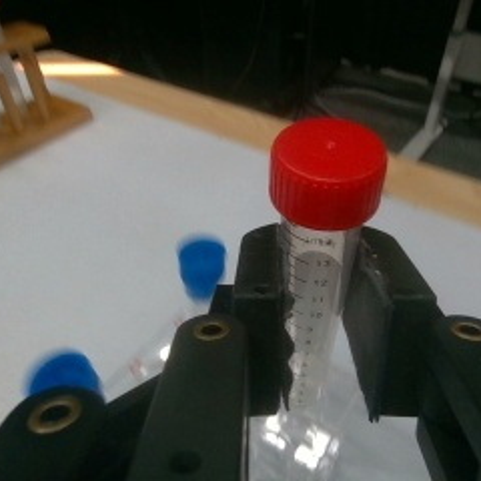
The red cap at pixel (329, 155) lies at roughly 6.6 centimeters from the camera.
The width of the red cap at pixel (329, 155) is 1.7 centimeters.
